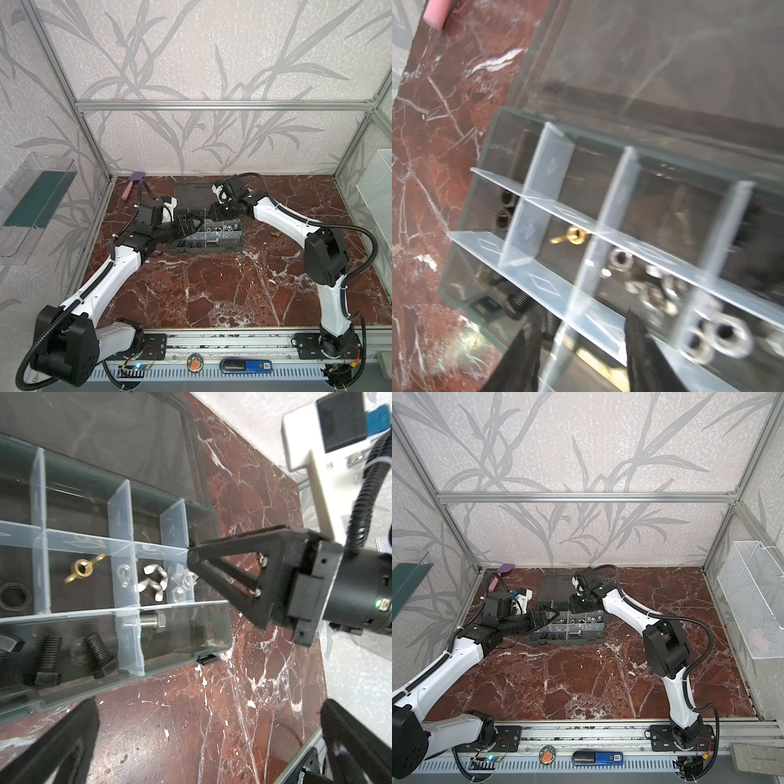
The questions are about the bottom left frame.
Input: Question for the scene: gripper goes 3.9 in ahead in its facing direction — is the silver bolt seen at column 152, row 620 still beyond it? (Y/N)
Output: Y.
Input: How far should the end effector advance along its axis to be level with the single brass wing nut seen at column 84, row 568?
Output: 0.159 m.
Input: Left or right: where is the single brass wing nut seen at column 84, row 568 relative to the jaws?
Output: Left.
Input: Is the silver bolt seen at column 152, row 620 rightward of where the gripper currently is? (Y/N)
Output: N.
